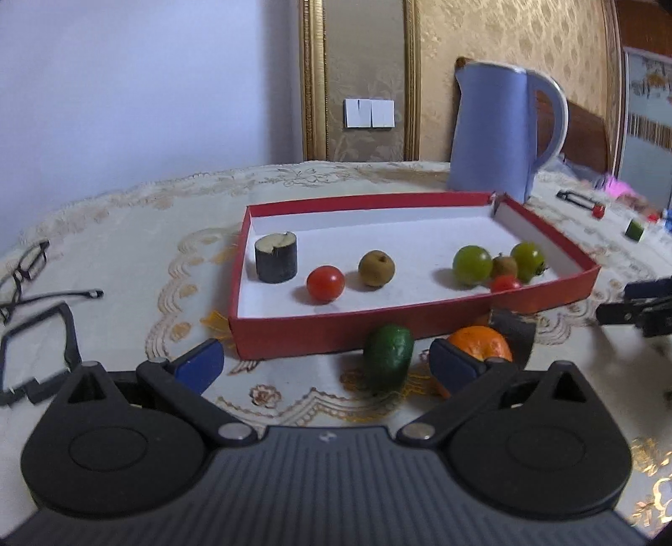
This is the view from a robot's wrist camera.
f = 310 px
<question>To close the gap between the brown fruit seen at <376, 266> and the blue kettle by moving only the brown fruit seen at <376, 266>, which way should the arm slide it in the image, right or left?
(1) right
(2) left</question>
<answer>1</answer>
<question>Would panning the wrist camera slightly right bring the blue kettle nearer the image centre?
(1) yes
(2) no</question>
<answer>1</answer>
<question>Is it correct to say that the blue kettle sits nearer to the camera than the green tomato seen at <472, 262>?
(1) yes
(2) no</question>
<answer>2</answer>
